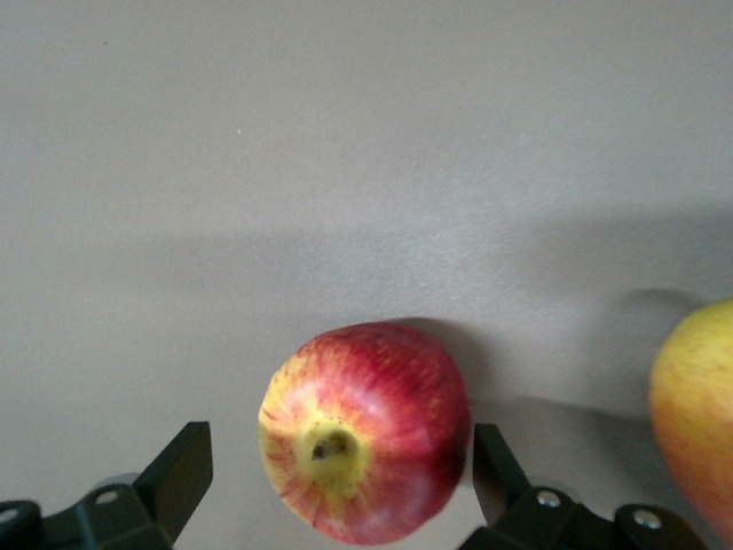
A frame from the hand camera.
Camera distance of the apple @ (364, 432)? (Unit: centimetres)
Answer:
The picture puts the apple @ (364, 432) at a depth of 13.0 centimeters.
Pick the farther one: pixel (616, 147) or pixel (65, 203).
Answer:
Of the two, pixel (616, 147) and pixel (65, 203), the farther is pixel (65, 203).
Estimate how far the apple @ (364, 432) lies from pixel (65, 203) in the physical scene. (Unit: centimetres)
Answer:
The distance of pixel (65, 203) from the apple @ (364, 432) is about 26.6 centimeters.
